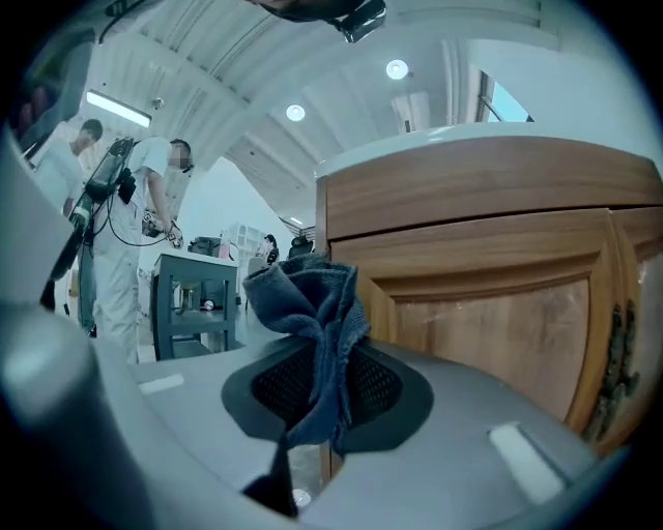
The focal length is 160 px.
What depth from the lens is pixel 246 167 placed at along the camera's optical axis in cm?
609.4

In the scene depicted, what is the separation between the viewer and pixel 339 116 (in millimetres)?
4281

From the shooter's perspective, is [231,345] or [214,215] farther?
[214,215]

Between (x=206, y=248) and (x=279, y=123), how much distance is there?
5263 millimetres

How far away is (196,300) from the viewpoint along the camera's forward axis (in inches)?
41.17

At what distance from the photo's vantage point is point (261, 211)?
443.4 cm

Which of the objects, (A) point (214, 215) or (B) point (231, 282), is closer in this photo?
(B) point (231, 282)

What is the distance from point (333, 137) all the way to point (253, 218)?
4.406 meters

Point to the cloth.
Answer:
(311, 300)

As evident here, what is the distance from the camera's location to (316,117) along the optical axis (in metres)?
4.289

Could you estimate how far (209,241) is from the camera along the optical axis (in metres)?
1.957

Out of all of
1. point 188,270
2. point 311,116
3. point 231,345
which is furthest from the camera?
point 311,116

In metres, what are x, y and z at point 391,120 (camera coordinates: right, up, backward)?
(2.038, 4.896, -4.205)

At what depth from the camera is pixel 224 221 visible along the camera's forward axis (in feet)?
10.249

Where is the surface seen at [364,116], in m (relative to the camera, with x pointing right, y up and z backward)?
(1.087, 5.005, -4.248)

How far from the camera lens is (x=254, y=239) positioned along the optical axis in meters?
3.994

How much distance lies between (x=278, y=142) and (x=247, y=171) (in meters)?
2.245

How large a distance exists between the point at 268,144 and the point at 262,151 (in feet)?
1.537
